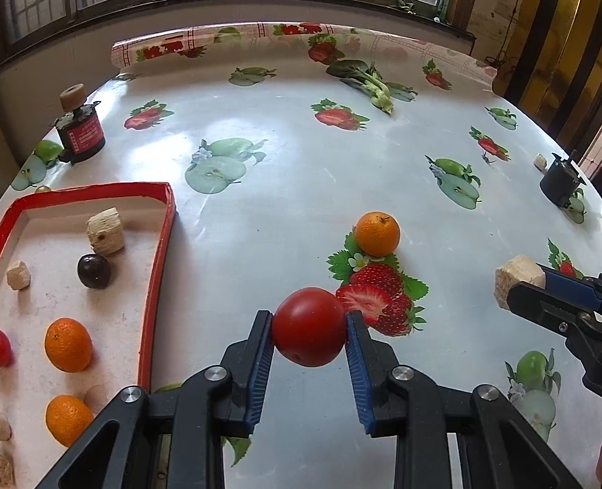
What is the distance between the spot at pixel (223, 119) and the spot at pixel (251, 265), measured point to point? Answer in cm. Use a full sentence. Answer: distance from the spot at pixel (223, 119) to the spot at pixel (251, 265) is roughly 22.2 cm
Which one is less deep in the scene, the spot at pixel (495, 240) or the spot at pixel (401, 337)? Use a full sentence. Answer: Out of the spot at pixel (495, 240) and the spot at pixel (401, 337), closest to the camera is the spot at pixel (401, 337).
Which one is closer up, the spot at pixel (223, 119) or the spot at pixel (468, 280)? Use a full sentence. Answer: Comparing the spot at pixel (223, 119) with the spot at pixel (468, 280), the nearer to the camera is the spot at pixel (468, 280).
